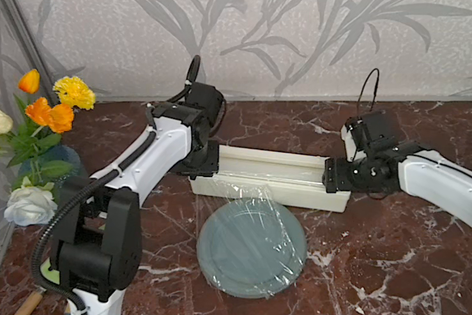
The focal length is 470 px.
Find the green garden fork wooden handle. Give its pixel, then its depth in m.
(29, 304), 0.868 m
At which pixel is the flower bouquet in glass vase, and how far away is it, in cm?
(35, 144), 85.4 cm
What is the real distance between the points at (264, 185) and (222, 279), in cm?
20.4
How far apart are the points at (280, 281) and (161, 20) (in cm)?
64.0
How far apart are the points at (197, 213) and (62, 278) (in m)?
0.458
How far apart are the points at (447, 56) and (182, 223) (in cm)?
76.7
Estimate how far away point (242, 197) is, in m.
0.980
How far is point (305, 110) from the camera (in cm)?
121.6
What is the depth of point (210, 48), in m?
1.153
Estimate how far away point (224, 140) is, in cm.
114.2
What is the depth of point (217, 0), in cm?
105.5
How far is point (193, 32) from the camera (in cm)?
111.8
